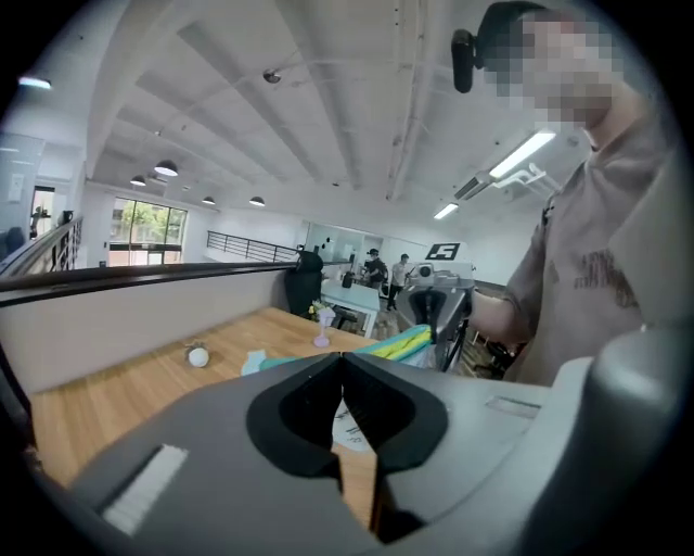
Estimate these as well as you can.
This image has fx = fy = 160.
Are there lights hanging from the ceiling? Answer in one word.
Yes
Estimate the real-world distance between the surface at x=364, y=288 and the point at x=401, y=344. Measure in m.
2.46m
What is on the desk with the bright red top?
The desk's top isn't red; it is a light brown wood color.
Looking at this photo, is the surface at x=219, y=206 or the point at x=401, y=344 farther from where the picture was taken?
the surface at x=219, y=206
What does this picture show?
A wide-angle view over gray gripper jaws shows a wooden desk with a few small items, a person beside it holding another gripper, and a bright open office with a white beamed ceiling behind.
